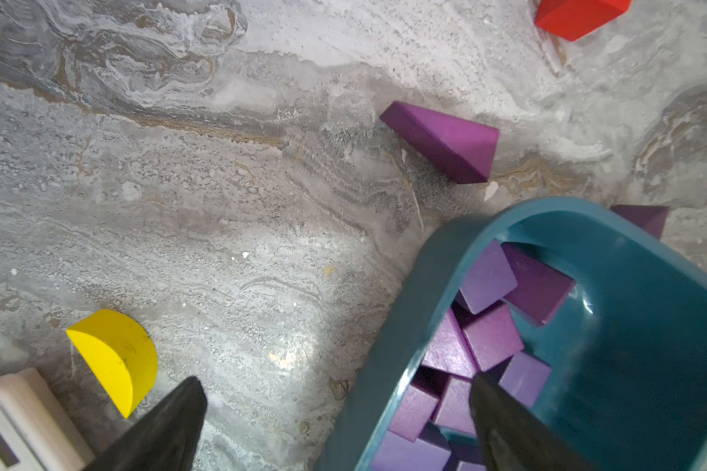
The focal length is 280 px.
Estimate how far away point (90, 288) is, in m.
0.156
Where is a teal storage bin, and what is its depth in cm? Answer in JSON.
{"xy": [637, 343], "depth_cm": 16.6}
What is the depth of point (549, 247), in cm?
16.8
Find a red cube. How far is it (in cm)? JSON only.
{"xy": [582, 3], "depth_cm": 14.3}
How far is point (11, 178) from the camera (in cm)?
14.5
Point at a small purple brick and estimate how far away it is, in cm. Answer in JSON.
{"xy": [454, 142], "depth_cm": 13.9}
